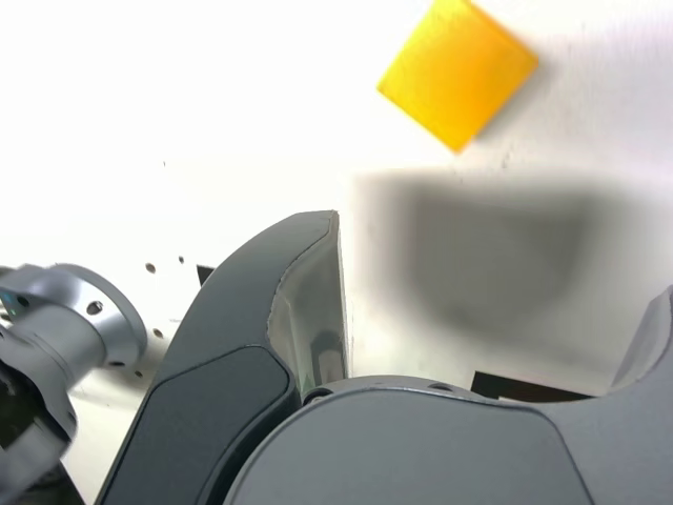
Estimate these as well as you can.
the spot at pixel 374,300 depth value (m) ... 0.25
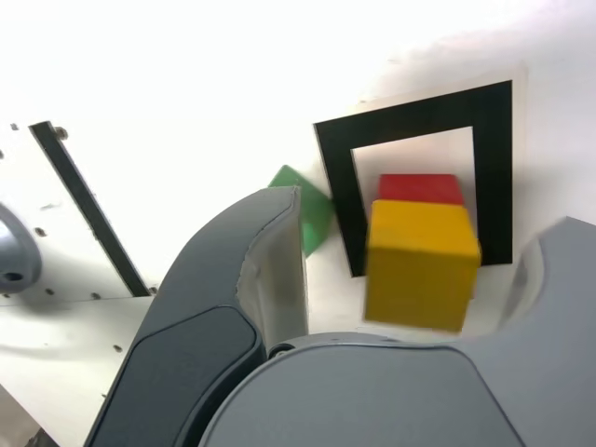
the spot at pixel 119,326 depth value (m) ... 0.34
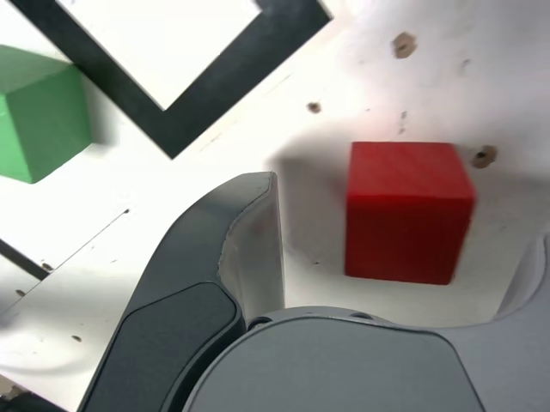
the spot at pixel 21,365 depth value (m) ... 0.40
